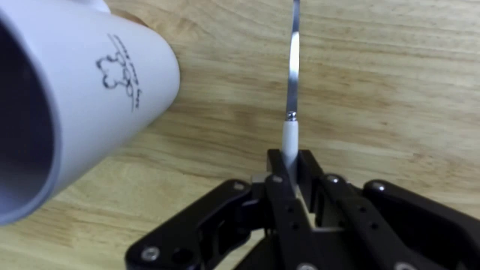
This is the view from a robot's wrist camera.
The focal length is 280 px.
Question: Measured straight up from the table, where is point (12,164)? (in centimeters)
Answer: 9.9cm.

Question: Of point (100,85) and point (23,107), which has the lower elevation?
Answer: Point (23,107).

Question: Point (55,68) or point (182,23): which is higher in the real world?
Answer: Point (55,68).

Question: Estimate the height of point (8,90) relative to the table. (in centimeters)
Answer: 7.6cm.

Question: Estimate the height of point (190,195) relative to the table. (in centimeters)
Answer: 0.0cm.

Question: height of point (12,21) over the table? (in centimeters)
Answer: 13.1cm.

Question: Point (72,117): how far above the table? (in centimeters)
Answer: 12.4cm.

